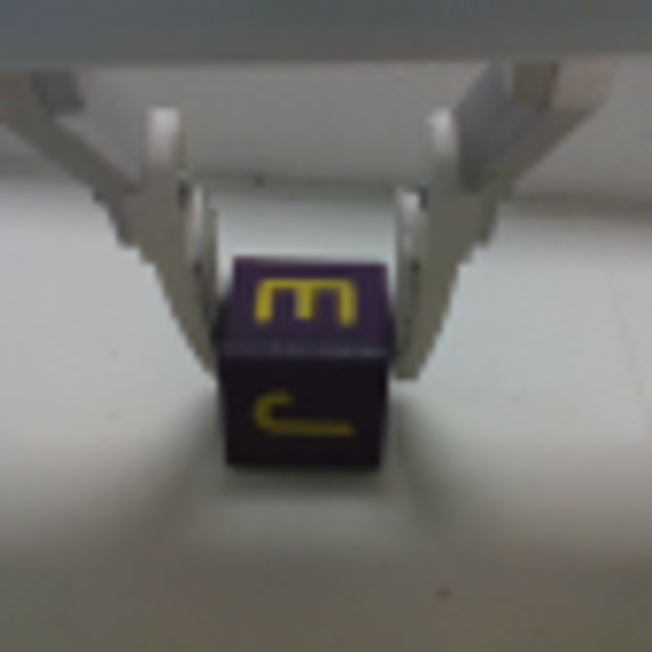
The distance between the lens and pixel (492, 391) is 0.203 m.
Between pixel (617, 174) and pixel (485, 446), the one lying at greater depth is pixel (617, 174).
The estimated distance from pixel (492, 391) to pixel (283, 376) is 0.064 m.
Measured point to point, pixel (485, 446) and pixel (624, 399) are 0.040 m apart.
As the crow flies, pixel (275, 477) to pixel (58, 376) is 0.063 m.
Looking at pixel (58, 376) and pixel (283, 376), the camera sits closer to pixel (283, 376).
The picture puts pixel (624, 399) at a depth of 0.203 m.
